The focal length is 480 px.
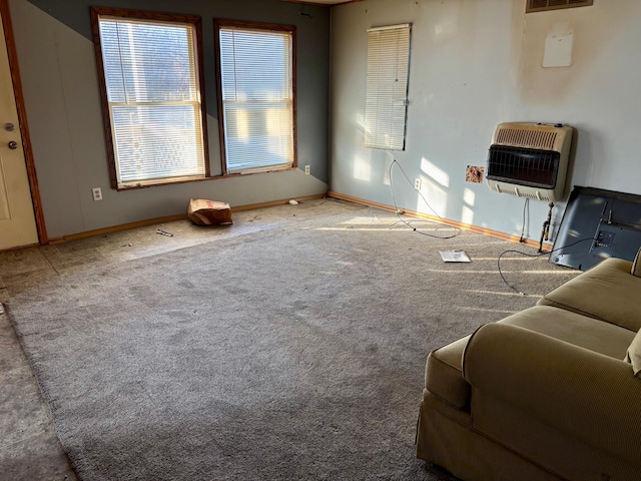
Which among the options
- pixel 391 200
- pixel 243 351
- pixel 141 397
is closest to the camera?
pixel 141 397

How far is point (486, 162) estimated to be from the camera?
13.9 feet

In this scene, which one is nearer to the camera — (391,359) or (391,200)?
(391,359)

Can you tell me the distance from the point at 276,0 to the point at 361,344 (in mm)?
3982

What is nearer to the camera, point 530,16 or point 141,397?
point 141,397

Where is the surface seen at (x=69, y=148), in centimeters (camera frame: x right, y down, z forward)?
(-214, -78, 410)

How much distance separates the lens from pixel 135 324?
2762 mm

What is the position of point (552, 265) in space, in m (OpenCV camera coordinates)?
(1.79, 0.19, 3.70)

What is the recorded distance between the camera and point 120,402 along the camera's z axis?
206 centimetres

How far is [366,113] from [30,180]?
3333mm

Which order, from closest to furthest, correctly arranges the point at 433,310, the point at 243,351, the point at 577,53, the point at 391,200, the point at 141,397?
1. the point at 141,397
2. the point at 243,351
3. the point at 433,310
4. the point at 577,53
5. the point at 391,200

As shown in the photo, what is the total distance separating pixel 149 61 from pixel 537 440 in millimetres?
4304

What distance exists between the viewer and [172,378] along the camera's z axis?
2.25 m

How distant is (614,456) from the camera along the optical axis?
1.23m

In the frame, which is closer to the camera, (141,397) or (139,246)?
(141,397)

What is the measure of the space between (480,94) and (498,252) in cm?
142

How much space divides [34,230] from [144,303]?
1.73m

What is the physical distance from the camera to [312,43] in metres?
5.43

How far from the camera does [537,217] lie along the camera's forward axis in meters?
4.07

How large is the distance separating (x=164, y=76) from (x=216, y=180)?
114cm

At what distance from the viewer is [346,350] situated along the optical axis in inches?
97.9

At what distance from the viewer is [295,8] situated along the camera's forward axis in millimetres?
5180

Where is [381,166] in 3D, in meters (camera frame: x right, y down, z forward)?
(0.67, -0.82, 5.33)
